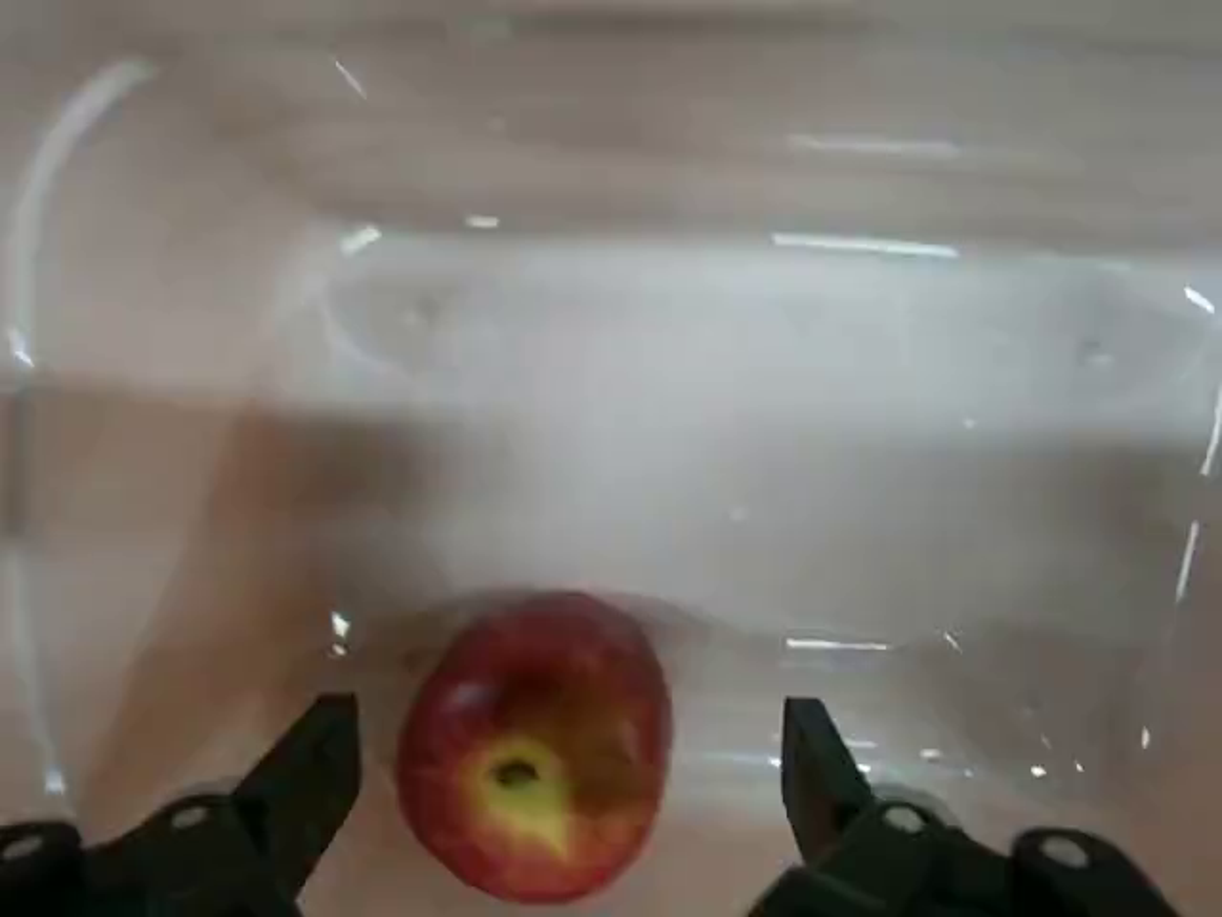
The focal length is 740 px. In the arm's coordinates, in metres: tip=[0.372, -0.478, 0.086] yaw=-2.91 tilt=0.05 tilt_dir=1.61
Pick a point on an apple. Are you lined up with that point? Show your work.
Apple: at (531, 765)
Where the gripper would land: (586, 635)
Offset right in the image ≈ -0.014 m
Offset up in the image ≈ -0.028 m
Image right, in the arm's axes = (cos(yaw), sin(yaw)) = (cos(-2.91), sin(-2.91)) = (-0.973, -0.230)
Image up, in the arm's axes = (-sin(yaw), cos(yaw)) = (0.230, -0.973)
Move = offset right * image right + offset up * image up = -0.014 * (-0.973, -0.230) + (-0.028) * (0.230, -0.973) = (0.007, 0.030) m
New position = tip + move = (0.372, -0.478) + (0.007, 0.030) = (0.379, -0.448) m
Length of the move = sqrt(0.007^2 + 0.030^2) = 0.031 m
Lined up (within 0.02 m)? 0.031 >= 0.02, so no
